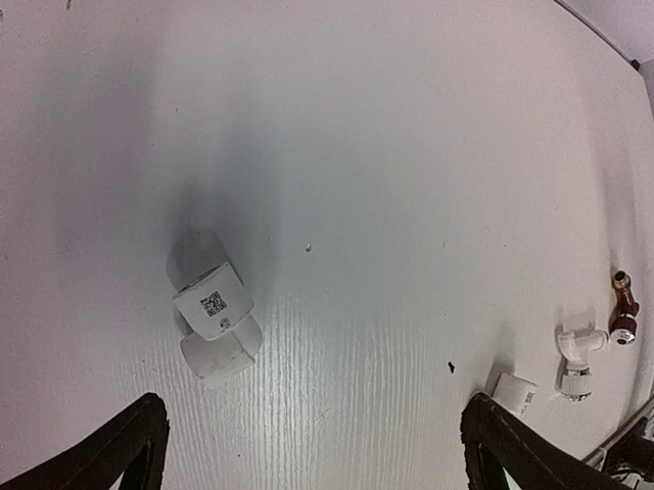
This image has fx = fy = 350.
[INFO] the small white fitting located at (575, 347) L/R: right
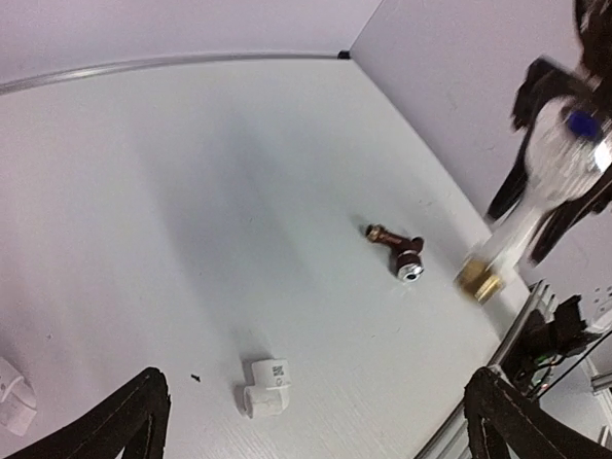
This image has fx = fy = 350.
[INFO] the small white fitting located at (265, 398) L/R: left
